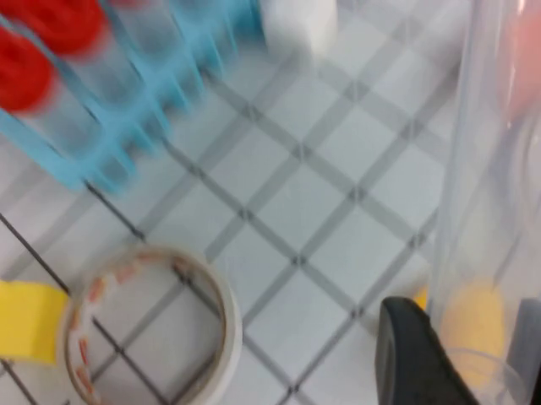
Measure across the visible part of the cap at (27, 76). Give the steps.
Real size: about 2.9 cm
Edge pixels: (27, 40), (27, 110)
Size in the image = 110 - 40 = 70 px
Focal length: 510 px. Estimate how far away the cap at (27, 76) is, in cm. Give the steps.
Depth = focal length * real size / size in the image = 510 * 2.9 / 70 = 21.1 cm
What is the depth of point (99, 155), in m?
0.26
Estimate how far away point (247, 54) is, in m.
0.33
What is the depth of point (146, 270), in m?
0.28
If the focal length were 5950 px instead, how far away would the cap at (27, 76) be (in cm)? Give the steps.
Depth = focal length * real size / size in the image = 5950 * 2.9 / 70 = 246.5 cm
